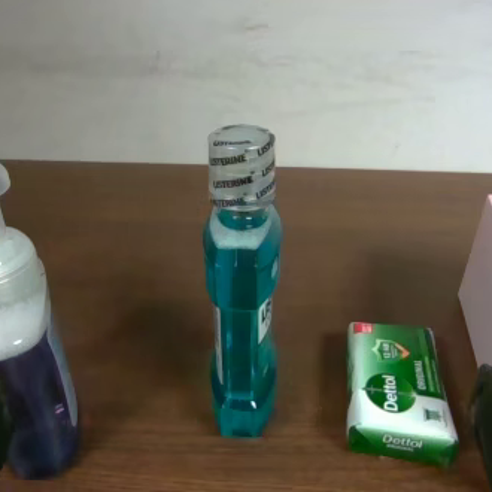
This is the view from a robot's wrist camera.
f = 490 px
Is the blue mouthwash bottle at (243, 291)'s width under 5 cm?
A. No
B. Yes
B.

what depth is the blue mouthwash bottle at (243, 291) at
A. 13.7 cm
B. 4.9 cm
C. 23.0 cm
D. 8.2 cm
C.

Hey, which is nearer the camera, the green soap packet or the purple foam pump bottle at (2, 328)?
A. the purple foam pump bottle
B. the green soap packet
A.

